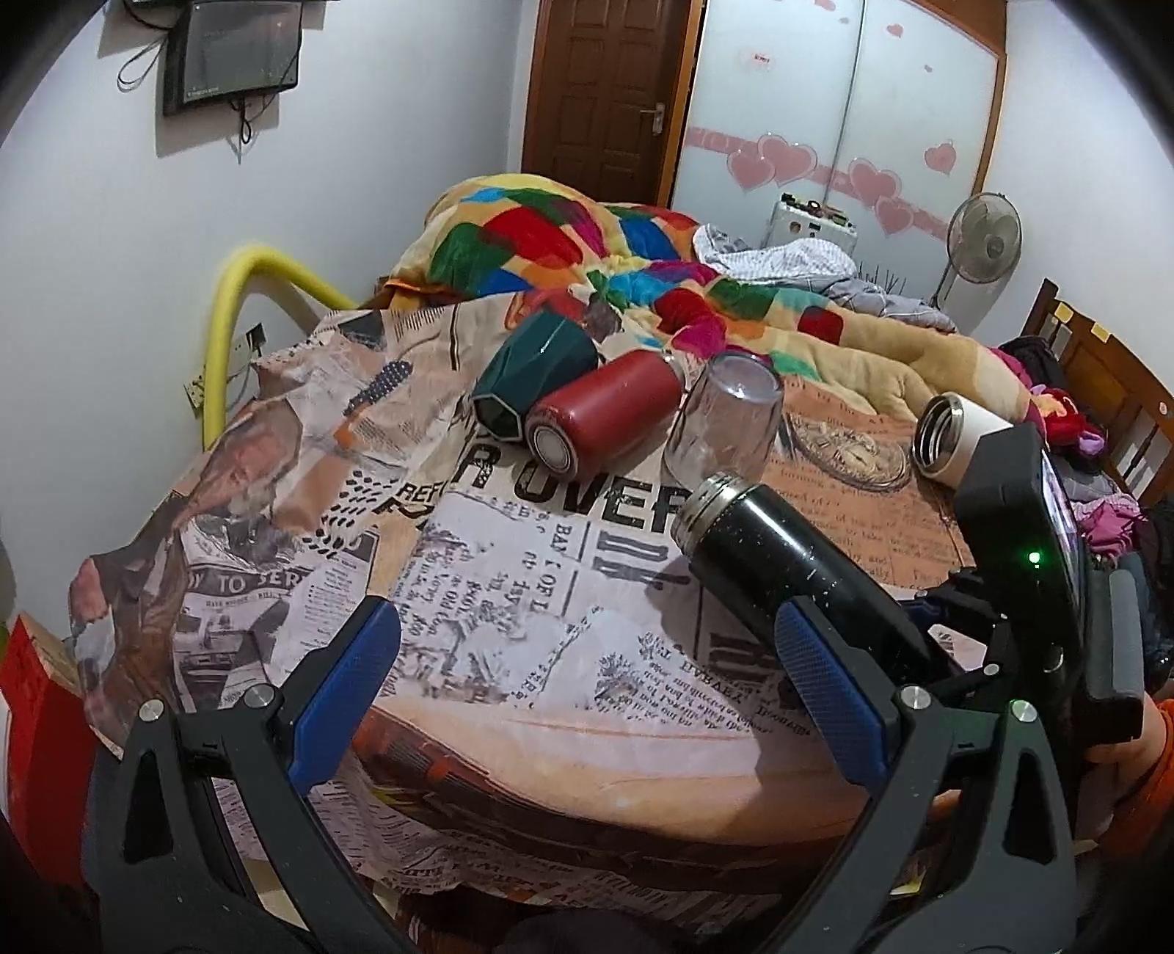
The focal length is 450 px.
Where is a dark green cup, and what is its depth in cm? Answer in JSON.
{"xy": [528, 375], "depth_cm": 30.1}
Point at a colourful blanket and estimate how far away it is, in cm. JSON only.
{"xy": [587, 243], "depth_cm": 77.0}
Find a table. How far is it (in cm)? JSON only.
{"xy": [513, 588], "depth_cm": 25.0}
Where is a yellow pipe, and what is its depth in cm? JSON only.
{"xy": [220, 326], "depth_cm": 79.6}
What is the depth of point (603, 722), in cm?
19.9
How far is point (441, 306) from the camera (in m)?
0.70
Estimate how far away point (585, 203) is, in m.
0.87
